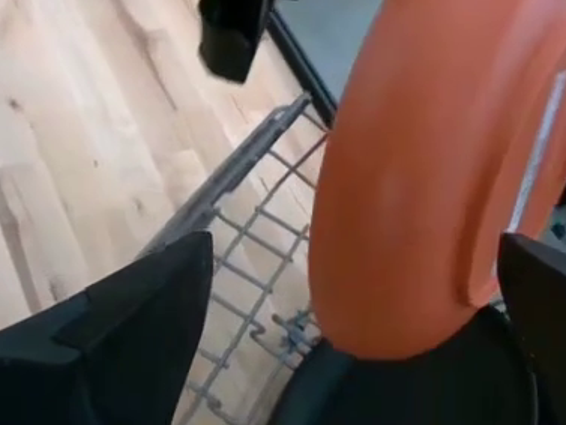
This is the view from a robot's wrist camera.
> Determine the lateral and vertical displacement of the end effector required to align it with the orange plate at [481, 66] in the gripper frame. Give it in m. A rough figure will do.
Move 0.03m right and 0.04m up.
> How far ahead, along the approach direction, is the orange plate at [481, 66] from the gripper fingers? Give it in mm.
28mm or so.
